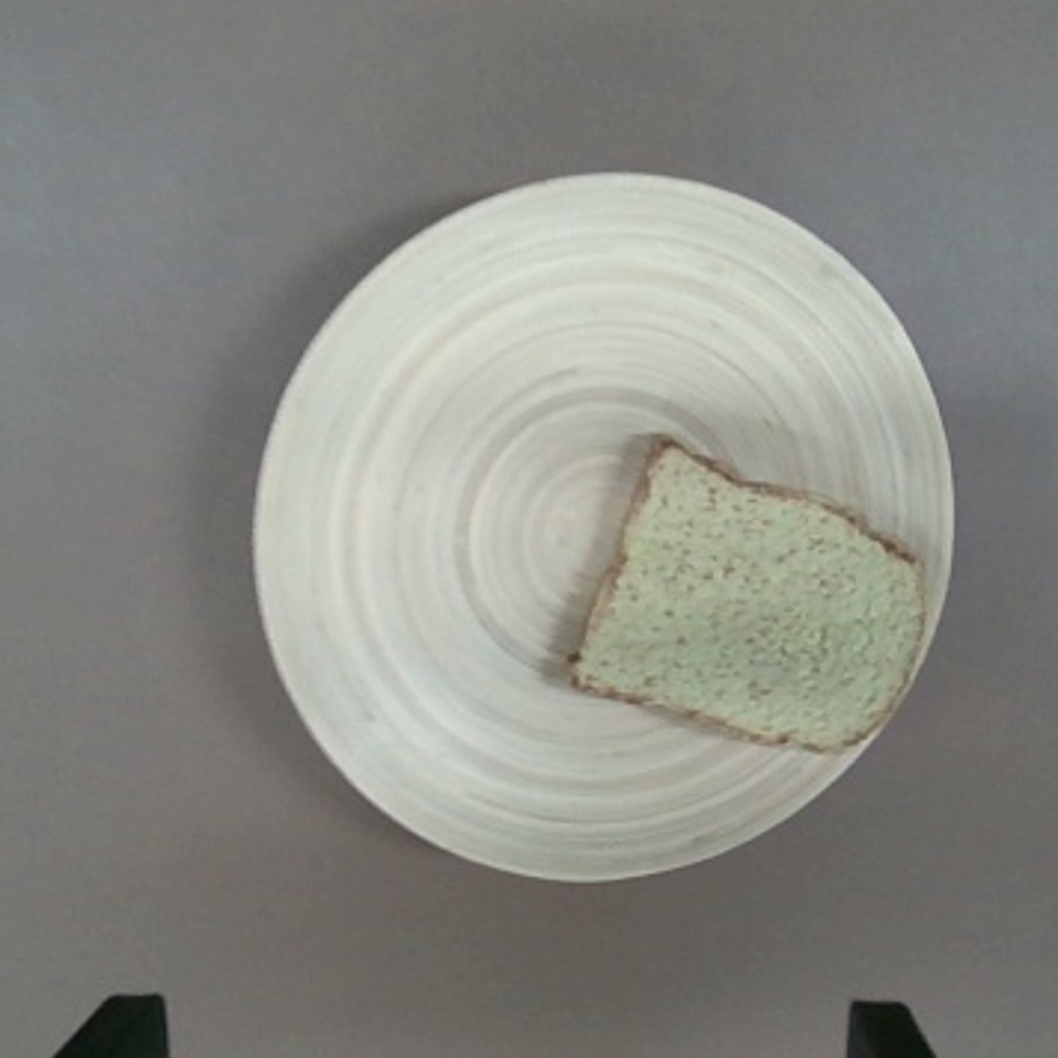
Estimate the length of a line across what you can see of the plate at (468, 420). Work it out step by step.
Real size ≈ 30.1 cm
Opposite edges: (409, 829), (789, 225)
Apparent size = √((789 - 409)² + (829 - 225)²) = 714 px
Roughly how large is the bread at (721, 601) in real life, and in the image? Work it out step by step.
Real size ≈ 14.0 cm
Opposite edges: (615, 561), (909, 673)
Apparent size = √((909 - 615)² + (673 - 561)²) = 315 px
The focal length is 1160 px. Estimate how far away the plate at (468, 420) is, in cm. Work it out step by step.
Distance from the camera = focal length × real size / apparent size = 1160 × 30.1 / 714 = 48.9 cm
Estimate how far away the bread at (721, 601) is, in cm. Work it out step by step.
Distance from the camera = focal length × real size / apparent size = 1160 × 14.0 / 315 = 51.6 cm
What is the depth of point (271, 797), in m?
0.527
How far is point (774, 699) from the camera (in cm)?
51.6
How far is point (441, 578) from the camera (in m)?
0.503
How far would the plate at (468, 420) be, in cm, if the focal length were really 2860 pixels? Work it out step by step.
Distance from the camera = focal length × real size / apparent size = 2860 × 30.1 / 714 = 120.6 cm
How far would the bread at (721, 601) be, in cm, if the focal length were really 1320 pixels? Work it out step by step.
Distance from the camera = focal length × real size / apparent size = 1320 × 14.0 / 315 = 58.7 cm
